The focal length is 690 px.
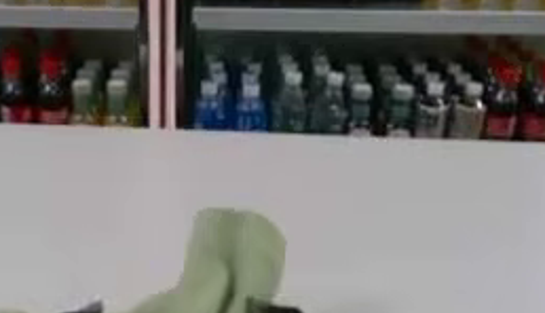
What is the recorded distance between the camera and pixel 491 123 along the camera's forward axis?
1407 millimetres

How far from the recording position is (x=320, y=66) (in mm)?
1451

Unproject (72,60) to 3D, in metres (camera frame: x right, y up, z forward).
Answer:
(-0.426, 0.203, 1.449)

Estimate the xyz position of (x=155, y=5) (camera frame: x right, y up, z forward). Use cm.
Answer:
(-20.8, 26.2, 121.5)

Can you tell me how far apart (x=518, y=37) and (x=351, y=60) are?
36.1 cm

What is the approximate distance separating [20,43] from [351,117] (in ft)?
2.320

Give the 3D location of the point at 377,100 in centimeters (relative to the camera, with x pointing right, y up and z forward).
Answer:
(20.8, 11.1, 146.8)

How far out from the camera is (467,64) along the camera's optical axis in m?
1.545

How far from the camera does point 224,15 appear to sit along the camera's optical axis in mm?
1301

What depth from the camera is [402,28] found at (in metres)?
1.334

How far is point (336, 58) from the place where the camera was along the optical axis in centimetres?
157.4

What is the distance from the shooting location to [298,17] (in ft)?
4.305

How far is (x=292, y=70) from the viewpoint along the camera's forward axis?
142.5cm

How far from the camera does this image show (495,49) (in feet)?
5.094
